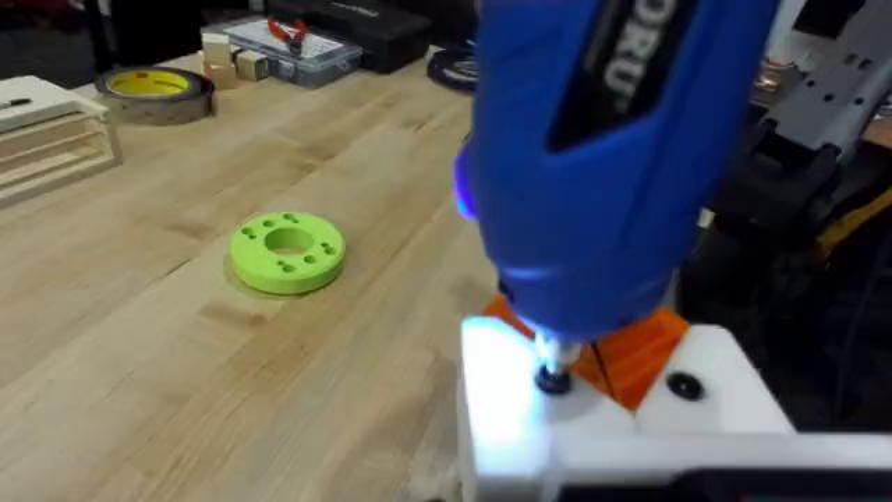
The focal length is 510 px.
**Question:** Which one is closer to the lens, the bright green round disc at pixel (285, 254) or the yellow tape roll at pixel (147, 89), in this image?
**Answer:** The closer one is the bright green round disc.

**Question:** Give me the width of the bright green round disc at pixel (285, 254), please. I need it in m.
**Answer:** Around 0.087 m across.

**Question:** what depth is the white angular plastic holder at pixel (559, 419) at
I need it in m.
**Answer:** 0.119 m.

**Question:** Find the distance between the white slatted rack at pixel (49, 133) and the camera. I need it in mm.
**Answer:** Maybe 442 mm.

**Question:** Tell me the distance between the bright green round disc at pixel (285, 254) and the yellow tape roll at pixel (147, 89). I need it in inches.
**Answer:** About 12.9 in, straight-line.

